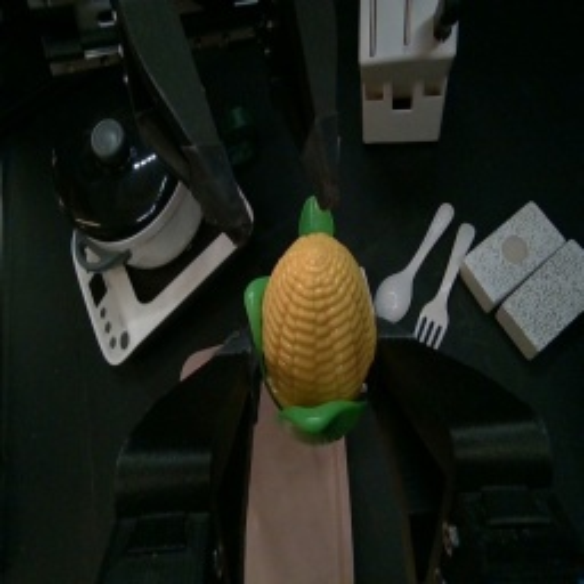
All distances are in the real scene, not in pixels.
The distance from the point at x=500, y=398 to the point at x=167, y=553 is 75 mm.
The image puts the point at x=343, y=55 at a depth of 413 mm.
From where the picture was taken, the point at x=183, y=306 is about 334 mm away.
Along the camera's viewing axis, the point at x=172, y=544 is 68 mm out.
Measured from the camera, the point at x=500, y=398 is 81 mm away.
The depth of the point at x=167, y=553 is 67 mm.
